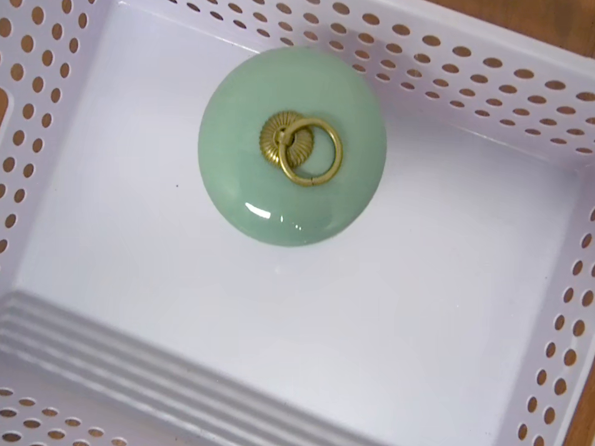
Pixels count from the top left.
Planning a pinch grasp on the teal tea canister: how wide is it?
7.7 cm
